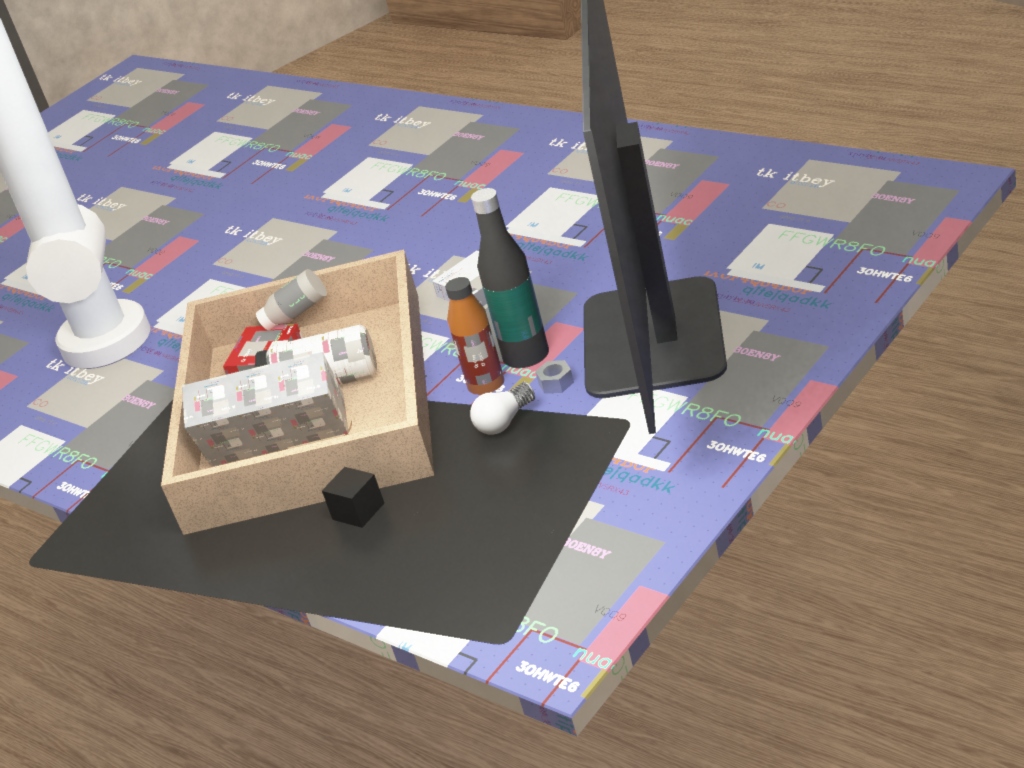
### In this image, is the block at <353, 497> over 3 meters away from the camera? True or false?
False.

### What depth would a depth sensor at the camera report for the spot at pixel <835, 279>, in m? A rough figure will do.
2.0 meters.

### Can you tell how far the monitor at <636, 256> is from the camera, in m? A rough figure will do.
1.8 meters.

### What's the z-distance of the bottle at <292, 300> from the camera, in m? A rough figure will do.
2.1 meters.

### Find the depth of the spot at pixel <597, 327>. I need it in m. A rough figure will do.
2.0 meters.

